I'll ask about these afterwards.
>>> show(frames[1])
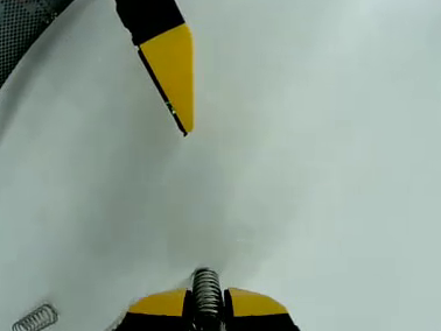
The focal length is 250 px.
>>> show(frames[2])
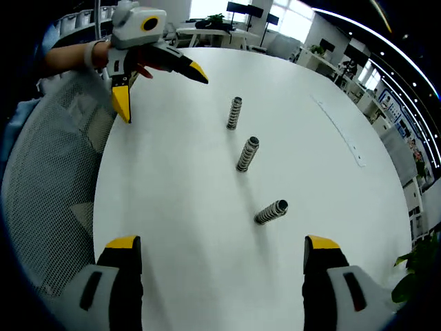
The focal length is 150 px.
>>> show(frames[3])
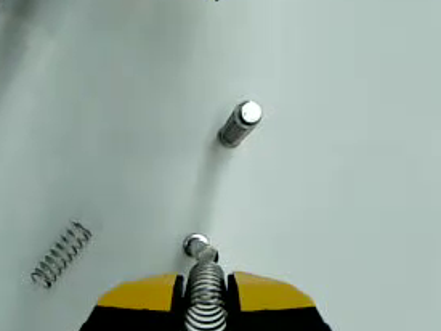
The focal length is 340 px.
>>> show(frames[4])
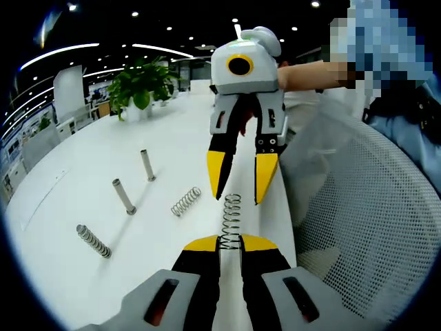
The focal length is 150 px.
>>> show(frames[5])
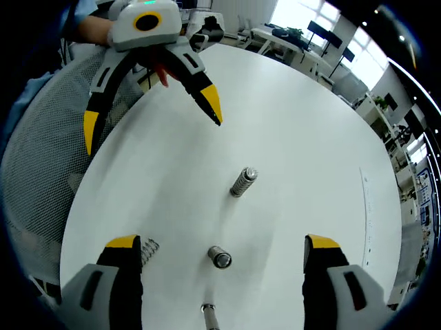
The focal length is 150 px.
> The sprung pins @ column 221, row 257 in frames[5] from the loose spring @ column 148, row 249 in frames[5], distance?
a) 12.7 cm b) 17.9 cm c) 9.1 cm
c
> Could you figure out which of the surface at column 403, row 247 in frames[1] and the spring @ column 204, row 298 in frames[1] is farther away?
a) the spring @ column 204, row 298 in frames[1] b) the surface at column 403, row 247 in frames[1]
b
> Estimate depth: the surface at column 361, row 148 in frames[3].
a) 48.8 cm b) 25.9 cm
b
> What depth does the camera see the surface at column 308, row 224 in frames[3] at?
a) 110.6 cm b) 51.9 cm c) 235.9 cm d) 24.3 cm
d
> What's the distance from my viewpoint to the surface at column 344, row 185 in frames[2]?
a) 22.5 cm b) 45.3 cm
a
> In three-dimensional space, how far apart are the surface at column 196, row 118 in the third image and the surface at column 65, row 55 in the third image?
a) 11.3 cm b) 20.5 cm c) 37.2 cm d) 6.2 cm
a
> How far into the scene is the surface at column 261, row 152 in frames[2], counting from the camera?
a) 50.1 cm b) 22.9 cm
b
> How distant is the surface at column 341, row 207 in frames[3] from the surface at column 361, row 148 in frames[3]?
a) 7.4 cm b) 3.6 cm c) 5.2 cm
c
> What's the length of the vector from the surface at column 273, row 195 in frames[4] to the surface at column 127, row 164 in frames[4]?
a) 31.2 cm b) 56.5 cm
a
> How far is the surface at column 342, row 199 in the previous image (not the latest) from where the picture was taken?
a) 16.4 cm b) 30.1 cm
a
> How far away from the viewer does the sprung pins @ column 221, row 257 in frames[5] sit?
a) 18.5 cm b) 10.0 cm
b
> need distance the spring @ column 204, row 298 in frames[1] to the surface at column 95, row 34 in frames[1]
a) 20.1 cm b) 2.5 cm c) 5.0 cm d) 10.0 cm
a
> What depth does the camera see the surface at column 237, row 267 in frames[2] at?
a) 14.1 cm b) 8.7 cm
a
